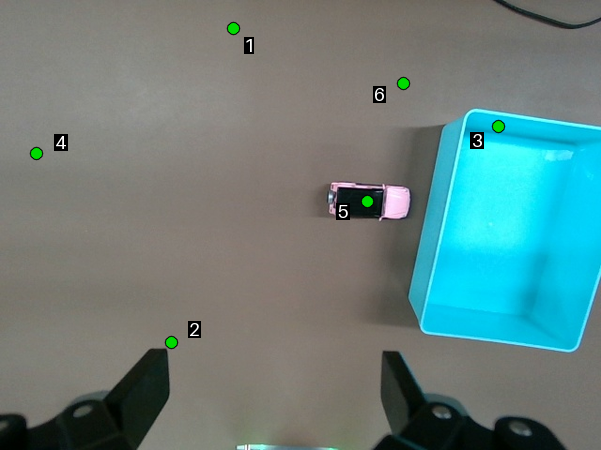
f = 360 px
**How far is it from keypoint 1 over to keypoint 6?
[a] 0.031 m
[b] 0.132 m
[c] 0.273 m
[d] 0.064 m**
c

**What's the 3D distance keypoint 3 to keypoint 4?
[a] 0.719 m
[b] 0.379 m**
a

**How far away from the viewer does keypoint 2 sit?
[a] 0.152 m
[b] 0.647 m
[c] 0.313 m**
b

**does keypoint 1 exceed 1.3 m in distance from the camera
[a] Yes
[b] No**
b

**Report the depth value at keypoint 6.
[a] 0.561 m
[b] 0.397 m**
a

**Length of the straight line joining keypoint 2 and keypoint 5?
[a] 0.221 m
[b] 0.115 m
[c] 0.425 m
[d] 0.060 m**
c

